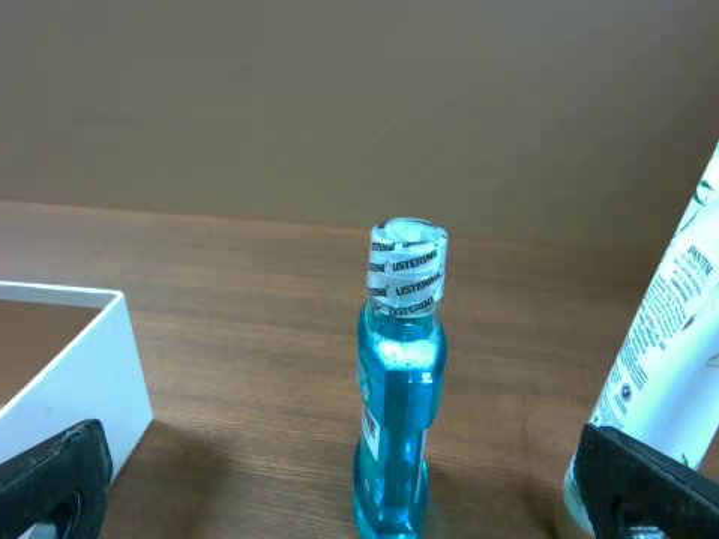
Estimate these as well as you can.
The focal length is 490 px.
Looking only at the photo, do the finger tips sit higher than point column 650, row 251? No.
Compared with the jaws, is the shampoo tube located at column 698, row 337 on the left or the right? Right.
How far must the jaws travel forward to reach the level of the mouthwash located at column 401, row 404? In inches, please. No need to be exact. ~3 inches.
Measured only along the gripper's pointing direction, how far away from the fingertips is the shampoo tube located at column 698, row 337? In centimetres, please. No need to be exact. ~8 centimetres.
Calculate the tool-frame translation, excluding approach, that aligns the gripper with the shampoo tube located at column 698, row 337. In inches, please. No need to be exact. Right: 5 inches, then down: 1 inch.
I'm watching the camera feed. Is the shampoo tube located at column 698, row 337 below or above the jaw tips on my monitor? In the photo, the shampoo tube located at column 698, row 337 is above the jaw tips.
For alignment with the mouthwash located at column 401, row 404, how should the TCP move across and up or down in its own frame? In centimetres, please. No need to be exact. It's 2 centimetres to the right and 6 centimetres down.
